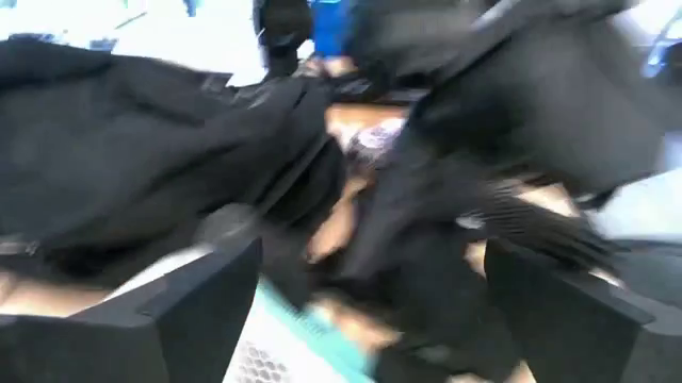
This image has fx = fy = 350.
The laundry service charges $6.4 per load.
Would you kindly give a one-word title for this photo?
Fabric
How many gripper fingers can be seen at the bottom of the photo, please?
Two gripper fingers
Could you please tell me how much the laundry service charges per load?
The laundry service charges $6.4 per load.
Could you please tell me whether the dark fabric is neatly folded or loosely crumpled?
The dark fabric looks loosely crumpled.
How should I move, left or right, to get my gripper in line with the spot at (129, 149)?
left
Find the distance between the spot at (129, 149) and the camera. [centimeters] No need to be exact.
25
